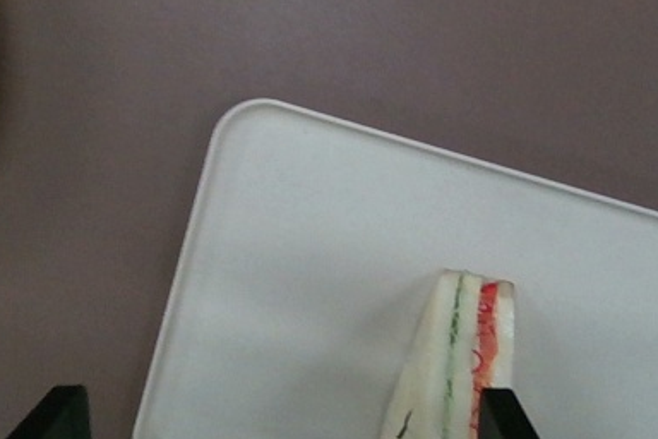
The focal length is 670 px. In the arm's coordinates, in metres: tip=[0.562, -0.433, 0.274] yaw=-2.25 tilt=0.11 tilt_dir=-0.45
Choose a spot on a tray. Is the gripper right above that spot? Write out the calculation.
Tray: at (299, 263)
Going straight down, the gripper lands at: (328, 240)
Offset right in the image ≈ -0.019 m
Offset up in the image ≈ -0.014 m
Image right, in the arm's axes = (cos(yaw), sin(yaw)) = (cos(-2.25), sin(-2.25)) = (-0.628, -0.778)
Image up, in the arm's axes = (-sin(yaw), cos(yaw)) = (0.778, -0.628)
Move = offset right × image right + offset up × image up = -0.019 × (-0.628, -0.778) + (-0.014) × (0.778, -0.628) = (0.001, 0.024) m
New position = tip + move = (0.562, -0.433) + (0.001, 0.024) = (0.563, -0.409) m
Length of the move = √(0.001² + 0.024²) = 0.024 m
Lined up (within 0.02 m)? 0.024 ≥ 0.02, so no
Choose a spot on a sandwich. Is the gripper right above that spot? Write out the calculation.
Sandwich: at (451, 384)
Going straight down, the gripper lands at: (328, 240)
Offset right in the image ≈ 0.073 m
Offset up in the image ≈ -0.078 m
Image right, in the arm's axes = (cos(yaw), sin(yaw)) = (cos(-2.25), sin(-2.25)) = (-0.628, -0.778)
Image up, in the arm's axes = (-sin(yaw), cos(yaw)) = (0.778, -0.628)
Move = offset right × image right + offset up × image up = 0.073 × (-0.628, -0.778) + (-0.078) × (0.778, -0.628) = (-0.107, -0.008) m
New position = tip + move = (0.562, -0.433) + (-0.107, -0.008) = (0.455, -0.441) m
Length of the move = √((-0.107)² + (-0.008)²) = 0.107 m
Lined up (within 0.02 m)? 0.107 ≥ 0.02, so no
